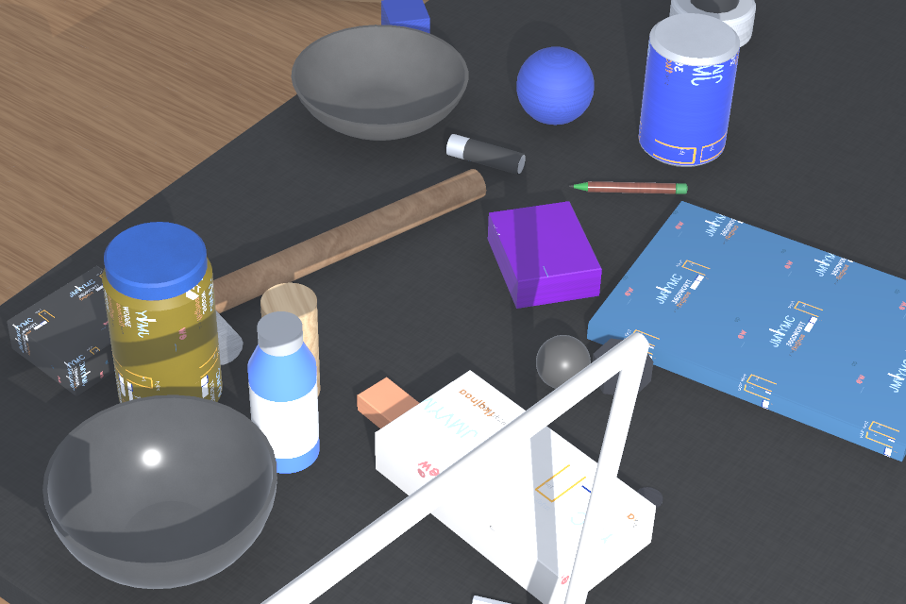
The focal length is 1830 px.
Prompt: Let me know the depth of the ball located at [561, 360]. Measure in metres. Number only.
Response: 1.3

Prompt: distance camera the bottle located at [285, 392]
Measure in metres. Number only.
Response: 1.2

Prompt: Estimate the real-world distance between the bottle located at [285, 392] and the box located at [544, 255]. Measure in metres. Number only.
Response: 0.3

